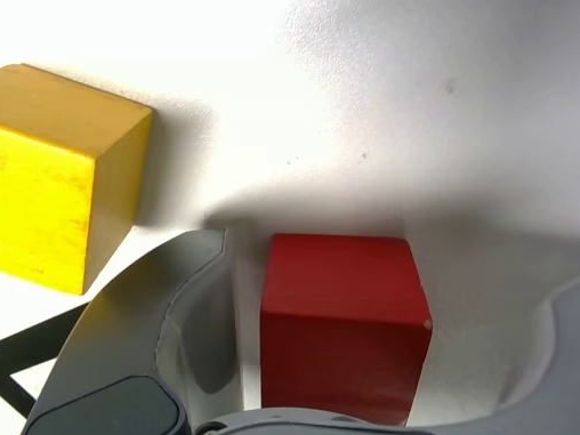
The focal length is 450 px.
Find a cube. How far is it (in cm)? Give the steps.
Pixel: (345, 324)
Opposite edges: (261, 325), (431, 332)
Size in pixels = √((431 - 261)² + (332 - 325)²) = 170 px
Physical size ≈ 4.0 cm
Depth = focal length · physical size / size in pixels = 450 · 4.0 / 170 = 10.6 cm
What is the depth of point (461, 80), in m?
0.106
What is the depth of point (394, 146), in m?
0.118
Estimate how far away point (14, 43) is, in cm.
12.0
